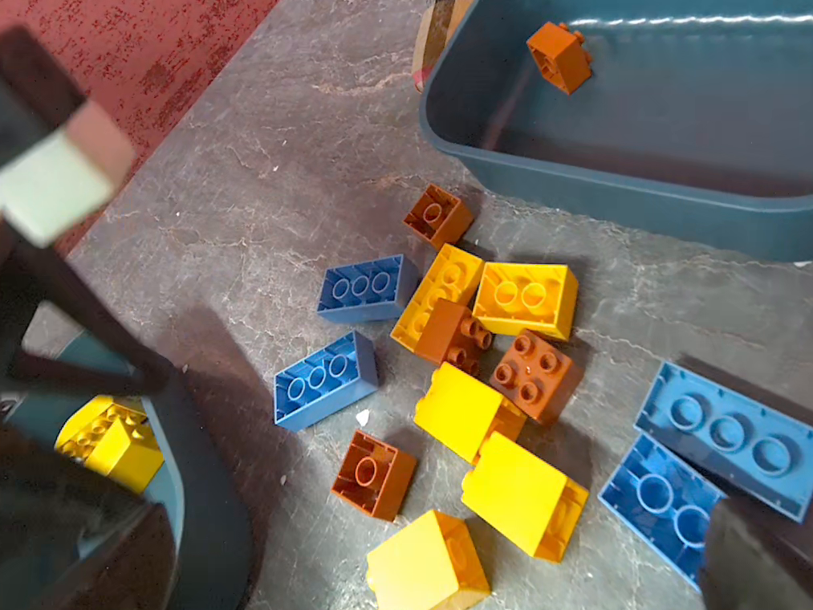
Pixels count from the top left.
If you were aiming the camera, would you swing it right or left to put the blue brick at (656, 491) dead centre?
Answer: Right.
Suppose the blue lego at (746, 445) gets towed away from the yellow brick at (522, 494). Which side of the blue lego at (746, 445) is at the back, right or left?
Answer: Left.
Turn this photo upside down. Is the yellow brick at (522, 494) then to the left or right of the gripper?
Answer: Left.
